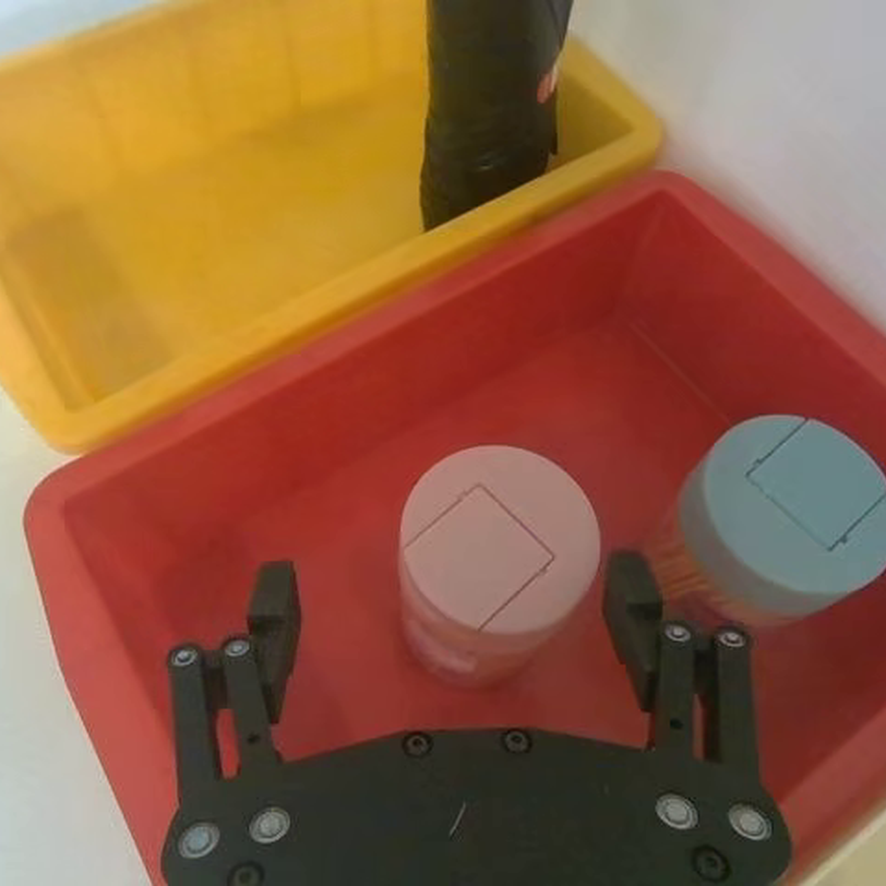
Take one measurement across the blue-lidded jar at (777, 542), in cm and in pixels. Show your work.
Real size ~ 4.9 cm
Edge pixels: (723, 434), (812, 612)
Apparent size = sqrt((812 - 723)**2 + (612 - 434)**2) = 199 px
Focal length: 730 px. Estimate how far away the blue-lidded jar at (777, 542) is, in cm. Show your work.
Distance from the camera = focal length * real size / apparent size = 730 * 4.9 / 199 = 18.0 cm
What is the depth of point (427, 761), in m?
0.111
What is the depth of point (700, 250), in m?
0.249
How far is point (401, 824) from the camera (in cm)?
10.0
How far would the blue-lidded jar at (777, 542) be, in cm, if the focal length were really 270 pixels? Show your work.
Distance from the camera = focal length * real size / apparent size = 270 * 4.9 / 199 = 6.6 cm
